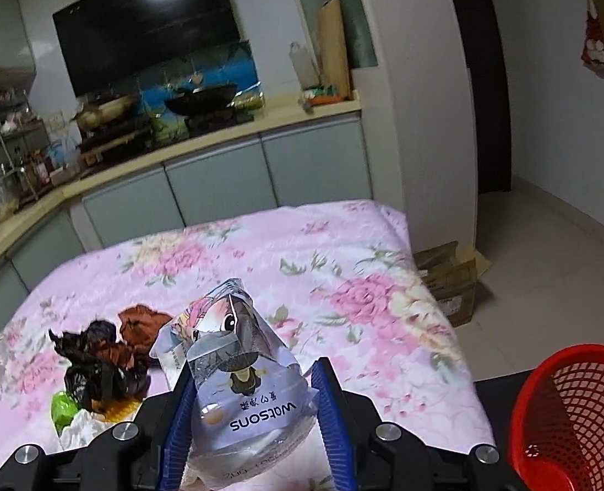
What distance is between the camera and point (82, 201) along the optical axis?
1.113m

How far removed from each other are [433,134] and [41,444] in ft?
3.854

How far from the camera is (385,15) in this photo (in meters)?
0.812

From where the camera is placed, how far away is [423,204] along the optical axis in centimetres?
110.1

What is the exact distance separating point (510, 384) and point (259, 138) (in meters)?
1.070

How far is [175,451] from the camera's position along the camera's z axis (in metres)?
0.068

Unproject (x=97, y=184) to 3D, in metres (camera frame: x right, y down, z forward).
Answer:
(-0.762, -0.252, 1.105)

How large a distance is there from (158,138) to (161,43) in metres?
0.479

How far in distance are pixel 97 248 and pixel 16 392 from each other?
1057 millimetres

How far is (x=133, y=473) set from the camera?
0.182ft

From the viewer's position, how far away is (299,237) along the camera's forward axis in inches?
19.07

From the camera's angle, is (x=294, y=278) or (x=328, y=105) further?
(x=328, y=105)

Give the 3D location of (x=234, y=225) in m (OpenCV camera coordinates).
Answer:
(-0.112, -0.034, 0.561)

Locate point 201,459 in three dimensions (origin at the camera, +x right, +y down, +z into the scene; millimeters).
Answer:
(-30, 67, 89)

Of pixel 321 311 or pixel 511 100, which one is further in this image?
pixel 511 100

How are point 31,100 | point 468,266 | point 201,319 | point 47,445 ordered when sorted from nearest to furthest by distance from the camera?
point 201,319 < point 47,445 < point 468,266 < point 31,100

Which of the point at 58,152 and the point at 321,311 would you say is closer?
the point at 321,311

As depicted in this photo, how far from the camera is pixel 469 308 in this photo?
1.133 metres

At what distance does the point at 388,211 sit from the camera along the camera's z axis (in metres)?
0.579

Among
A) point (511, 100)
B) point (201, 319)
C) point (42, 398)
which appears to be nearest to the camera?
point (201, 319)

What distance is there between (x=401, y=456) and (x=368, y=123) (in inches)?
48.29

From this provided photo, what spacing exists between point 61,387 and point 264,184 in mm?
1046

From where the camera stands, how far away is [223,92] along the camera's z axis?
127.5 centimetres
